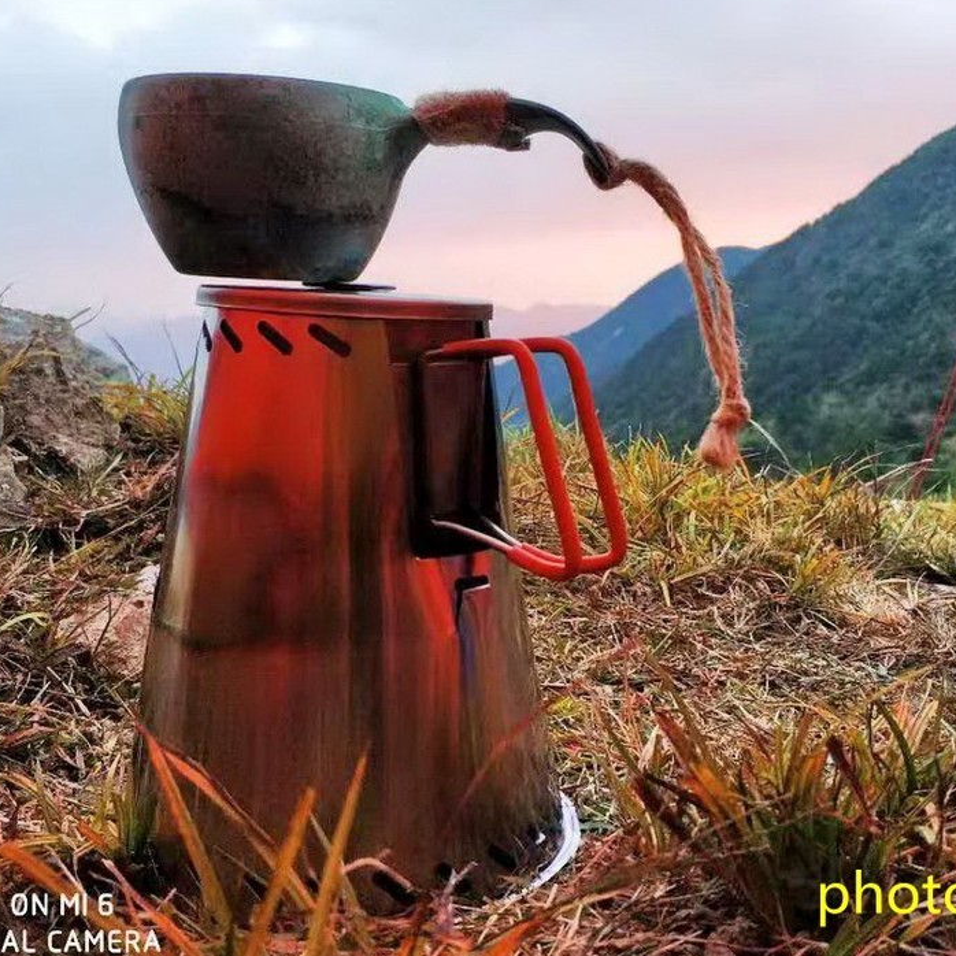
Query: Not the length, the width: how wide is the red wire handle at x=552, y=459 in inches? Format: JSON
Result: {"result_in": 2.0}
Query: I want the one farther from the camera, the hanging cord at x=695, y=247 or the red wire handle at x=552, y=459. Format: JSON
Result: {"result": "hanging cord"}
